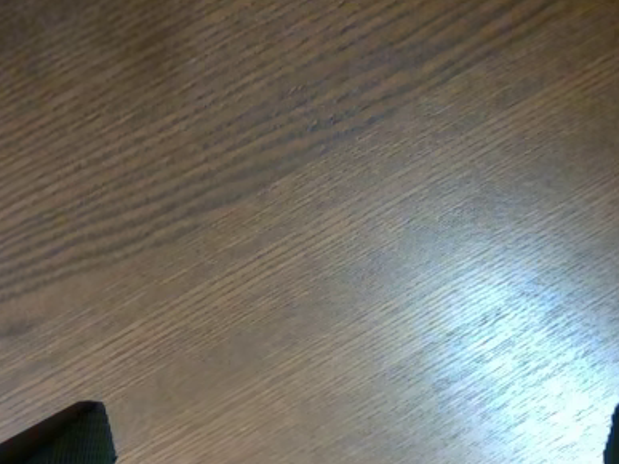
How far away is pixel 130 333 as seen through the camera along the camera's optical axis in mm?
220

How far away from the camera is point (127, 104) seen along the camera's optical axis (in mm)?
196

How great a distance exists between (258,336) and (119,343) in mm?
57

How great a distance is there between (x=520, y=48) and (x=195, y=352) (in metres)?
0.19

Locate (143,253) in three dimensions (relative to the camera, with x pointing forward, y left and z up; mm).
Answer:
(211, 65, -9)

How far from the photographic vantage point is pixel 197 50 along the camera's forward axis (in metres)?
0.19

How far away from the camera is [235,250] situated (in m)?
0.21

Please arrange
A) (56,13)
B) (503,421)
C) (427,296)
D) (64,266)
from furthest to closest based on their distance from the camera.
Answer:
(503,421)
(427,296)
(64,266)
(56,13)

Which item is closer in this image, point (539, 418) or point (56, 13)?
point (56, 13)

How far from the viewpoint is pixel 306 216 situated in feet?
0.70

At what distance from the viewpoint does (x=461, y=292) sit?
232mm

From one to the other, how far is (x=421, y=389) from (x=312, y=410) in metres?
0.05

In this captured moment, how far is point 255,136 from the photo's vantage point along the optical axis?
0.670ft

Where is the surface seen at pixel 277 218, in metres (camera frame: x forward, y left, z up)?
(0.214, 0.012, 0.006)

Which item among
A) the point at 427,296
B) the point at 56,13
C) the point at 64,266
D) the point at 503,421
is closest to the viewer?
the point at 56,13

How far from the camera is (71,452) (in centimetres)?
8.5

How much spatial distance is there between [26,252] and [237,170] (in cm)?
8.6

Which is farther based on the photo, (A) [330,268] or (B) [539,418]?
(B) [539,418]

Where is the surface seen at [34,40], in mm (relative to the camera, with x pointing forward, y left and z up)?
(188, 95, 66)

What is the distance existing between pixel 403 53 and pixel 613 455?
6.28 inches

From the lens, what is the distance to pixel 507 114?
0.21m

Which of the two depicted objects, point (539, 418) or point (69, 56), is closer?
point (69, 56)

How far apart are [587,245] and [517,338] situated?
0.180ft
